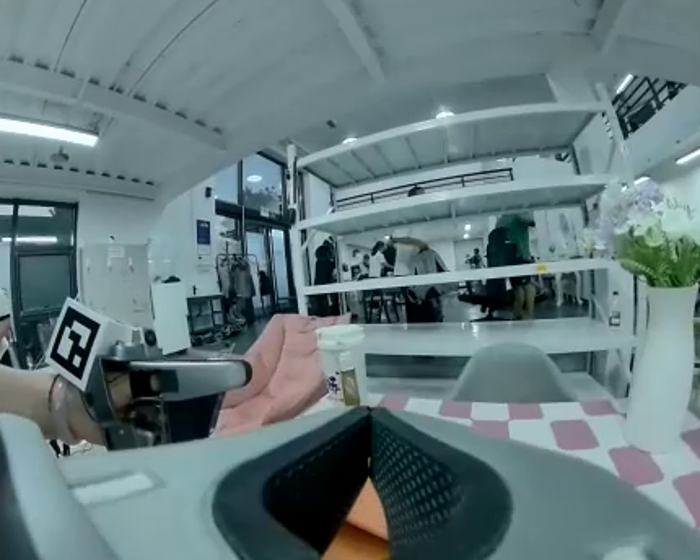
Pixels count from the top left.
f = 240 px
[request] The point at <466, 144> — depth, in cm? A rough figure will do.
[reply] Around 137cm
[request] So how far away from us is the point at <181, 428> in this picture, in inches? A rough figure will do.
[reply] Around 8in
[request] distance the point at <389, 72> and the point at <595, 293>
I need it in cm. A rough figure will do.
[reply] Around 238cm
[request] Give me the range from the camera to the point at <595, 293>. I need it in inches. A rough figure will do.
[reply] Around 48in
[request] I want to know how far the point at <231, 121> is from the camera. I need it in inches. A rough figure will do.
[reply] Around 90in
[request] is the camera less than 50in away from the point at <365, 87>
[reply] No
